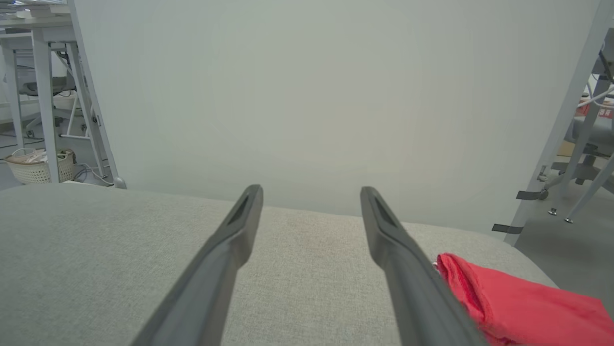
Q1. What's the distance from my viewpoint to the garment @ [523, 306]? (in meters) Answer in a sentence.
A1. Seen from the camera, the garment @ [523, 306] lies at a depth of 0.250 m.

Q2. Find how much deeper the point at [224, 122] is than the point at [306, 84] in this image. (in meters) Answer in a sentence.
A2. The depth of the point at [224, 122] exceeds that of the point at [306, 84] by 0.087 m.

Q3. What distance is the point at [230, 259] from the camera at? (in meters) Tell me briefly.
A3. The depth of the point at [230, 259] is 0.078 m.

Q4. Let me know the depth of the point at [185, 38]. (in meters) Answer in a sentence.
A4. The distance between the lens and the point at [185, 38] is 0.601 m.

Q5. Next, the distance between the garment @ [523, 306] and the point at [306, 84]. (in meters) Answer in a sentence.
A5. Taking depth into account, the garment @ [523, 306] and the point at [306, 84] are 0.530 m apart.

Q6. What's farther from the viewpoint: the point at [132, 20] or the point at [464, 87]? Answer in a sentence.
A6. Of the point at [132, 20] and the point at [464, 87], the one with the larger depth is the point at [132, 20].

